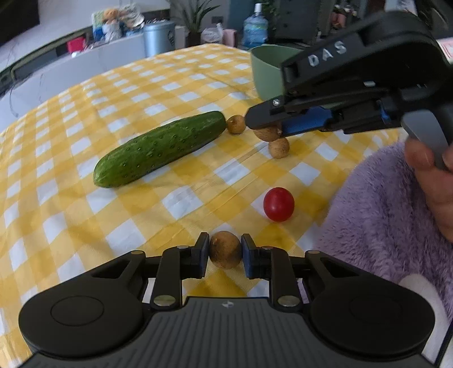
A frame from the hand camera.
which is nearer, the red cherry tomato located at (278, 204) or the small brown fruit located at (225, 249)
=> small brown fruit
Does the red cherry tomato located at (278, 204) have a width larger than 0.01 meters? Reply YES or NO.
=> YES.
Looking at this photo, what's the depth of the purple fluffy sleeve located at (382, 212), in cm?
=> 11.6
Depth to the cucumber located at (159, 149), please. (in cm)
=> 19.2
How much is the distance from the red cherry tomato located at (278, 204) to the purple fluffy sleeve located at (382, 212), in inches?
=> 3.3
